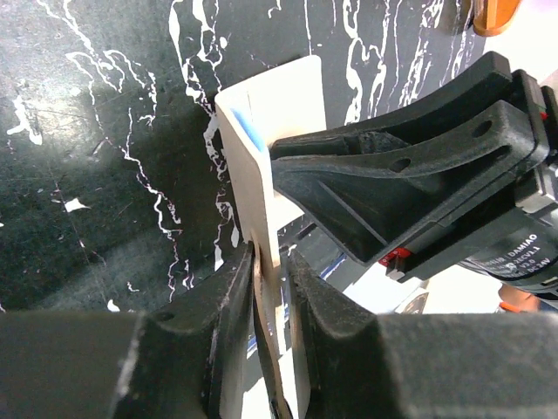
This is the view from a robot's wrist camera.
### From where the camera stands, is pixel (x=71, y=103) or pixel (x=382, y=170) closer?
pixel (x=71, y=103)

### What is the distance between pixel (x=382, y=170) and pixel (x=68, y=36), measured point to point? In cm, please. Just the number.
12.9

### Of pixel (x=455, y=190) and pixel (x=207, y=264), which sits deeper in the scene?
pixel (x=207, y=264)

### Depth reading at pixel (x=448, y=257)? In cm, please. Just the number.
15.7

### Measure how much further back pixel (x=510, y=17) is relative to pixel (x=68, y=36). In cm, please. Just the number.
28.1

